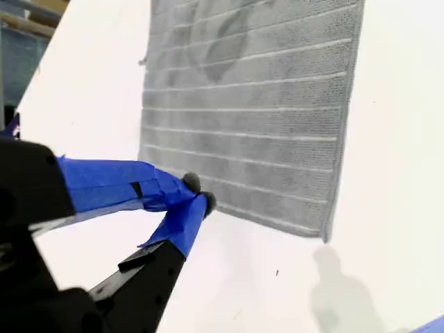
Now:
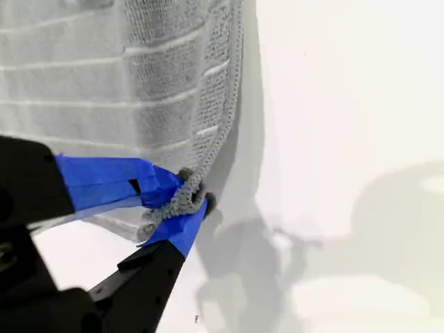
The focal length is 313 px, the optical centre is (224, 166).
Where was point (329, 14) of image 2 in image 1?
[414, 90]
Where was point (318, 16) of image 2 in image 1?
[405, 91]
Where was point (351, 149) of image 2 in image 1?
[424, 178]
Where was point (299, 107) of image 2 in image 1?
[388, 146]
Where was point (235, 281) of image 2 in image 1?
[325, 269]
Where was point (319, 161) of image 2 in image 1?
[400, 185]
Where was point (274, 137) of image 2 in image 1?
[367, 165]
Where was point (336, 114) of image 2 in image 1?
[414, 153]
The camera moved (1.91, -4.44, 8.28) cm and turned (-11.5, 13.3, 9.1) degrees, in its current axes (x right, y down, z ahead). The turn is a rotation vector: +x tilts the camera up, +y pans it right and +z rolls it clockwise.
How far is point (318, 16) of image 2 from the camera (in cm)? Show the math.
Same point in image 1: (405, 91)
Lens distortion: small
With the camera's turn undone = (405, 91) rotated by (11.5, -13.3, -9.1) degrees = (310, 9)
Shift in x = 310 - 318 = -8 px, too small to triangulate
Depth ≈ 13.4 cm
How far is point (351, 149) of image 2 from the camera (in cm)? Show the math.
Same point in image 1: (424, 178)
Lens distortion: small
With the camera's turn undone = (424, 178) rotated by (11.5, -13.3, -9.1) degrees = (331, 93)
Shift in y = 93 - 149 = -56 px
Pixels from centre = 93 - 166 = -73 px
Depth = (focal length · move down - pixels from centre · move ahead) / shift = (313 · (-4.44) - (-73) · 8.28) / (-56) = (-1389.72 - (-604.44)) / (-56) = -785.28 / (-56) = 14.0 cm
